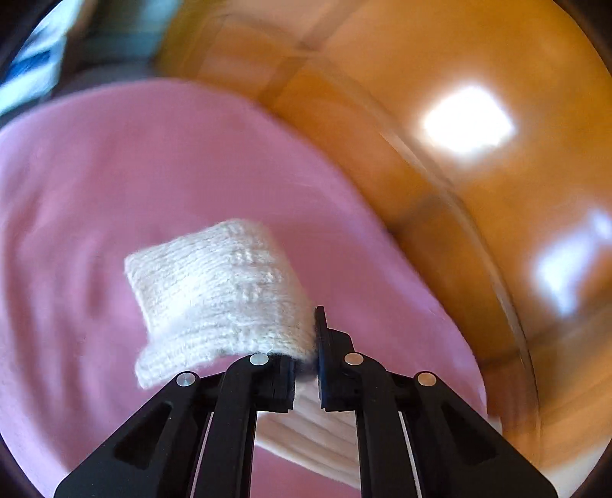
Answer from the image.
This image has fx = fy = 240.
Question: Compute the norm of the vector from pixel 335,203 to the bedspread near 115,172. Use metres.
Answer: 0.271 m

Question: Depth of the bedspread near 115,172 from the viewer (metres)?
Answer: 0.148 m

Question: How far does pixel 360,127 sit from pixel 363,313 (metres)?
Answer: 0.318 m

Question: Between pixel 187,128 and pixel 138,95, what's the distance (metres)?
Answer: 0.105 m

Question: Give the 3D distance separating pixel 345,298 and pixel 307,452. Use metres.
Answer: 0.155 m

